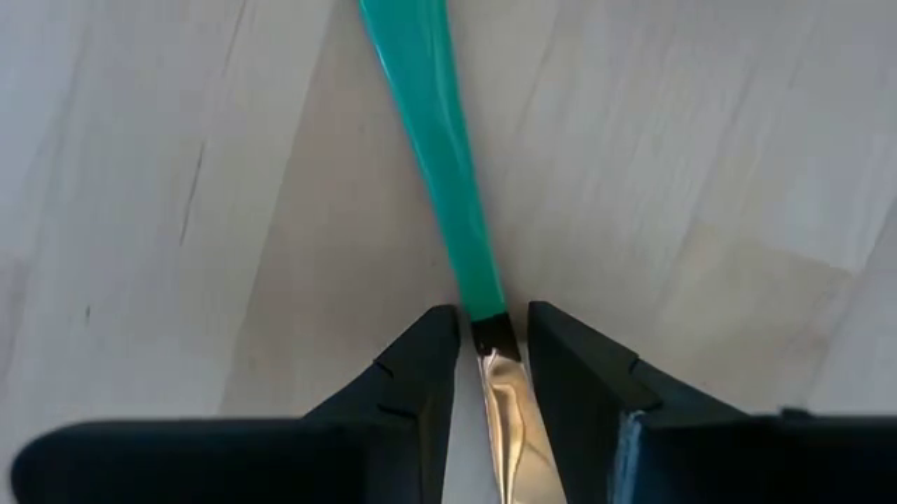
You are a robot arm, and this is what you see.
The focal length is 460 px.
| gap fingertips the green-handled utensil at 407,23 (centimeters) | 6.8 |
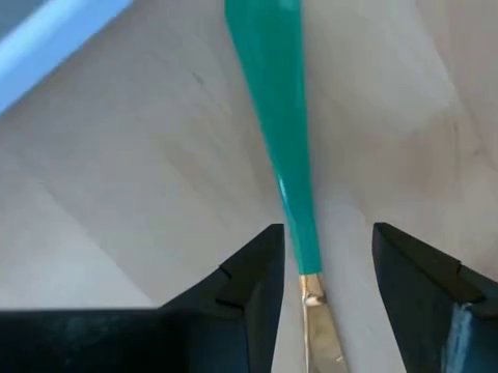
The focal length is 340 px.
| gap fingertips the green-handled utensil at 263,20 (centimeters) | 7.3 |
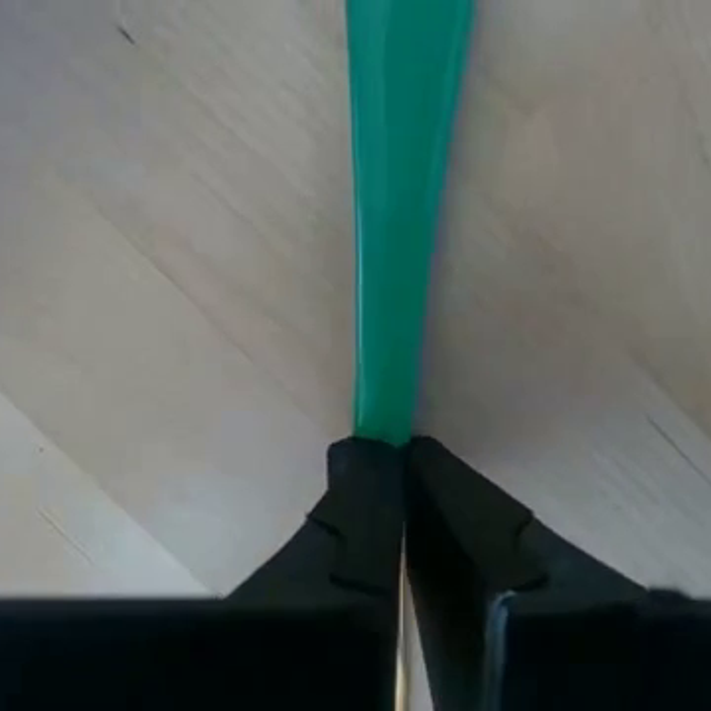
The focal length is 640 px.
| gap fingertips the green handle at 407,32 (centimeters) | 6.7 |
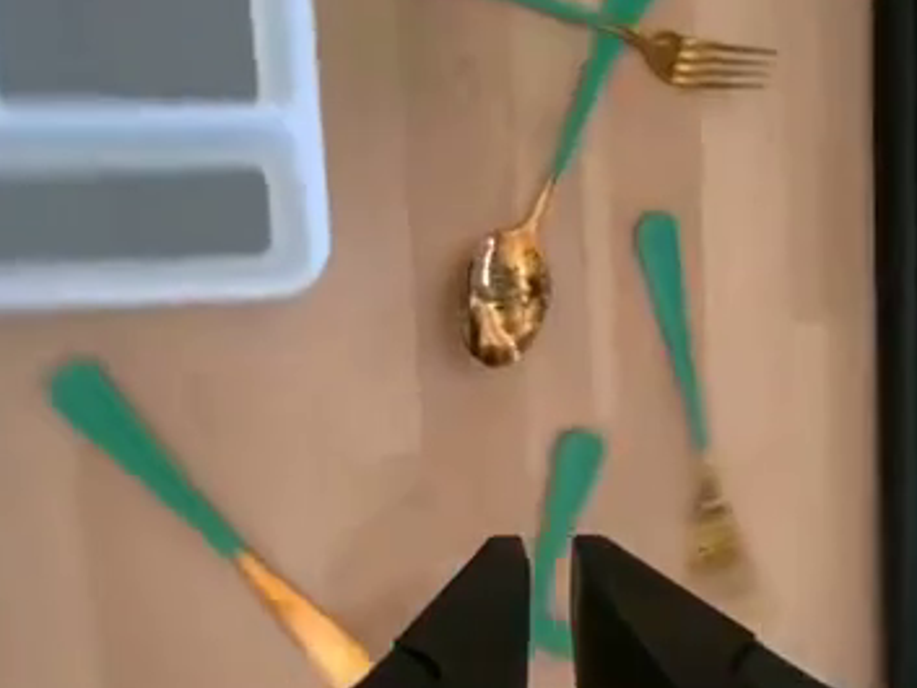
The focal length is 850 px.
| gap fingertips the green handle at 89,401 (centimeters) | 27.5 |
